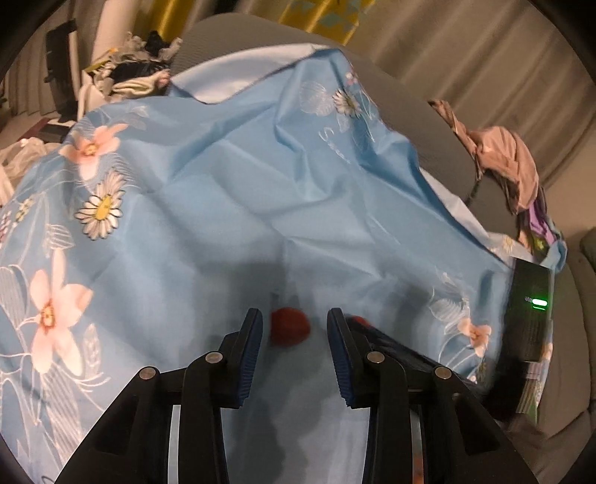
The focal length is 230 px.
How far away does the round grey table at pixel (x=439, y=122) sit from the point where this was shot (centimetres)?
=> 38.9
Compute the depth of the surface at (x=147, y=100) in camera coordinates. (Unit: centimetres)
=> 25.3
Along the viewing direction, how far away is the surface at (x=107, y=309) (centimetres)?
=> 11.6
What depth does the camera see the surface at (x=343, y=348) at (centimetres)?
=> 8.5
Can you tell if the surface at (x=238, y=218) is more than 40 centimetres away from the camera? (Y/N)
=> N
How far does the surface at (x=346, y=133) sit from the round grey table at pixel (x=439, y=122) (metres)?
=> 0.248
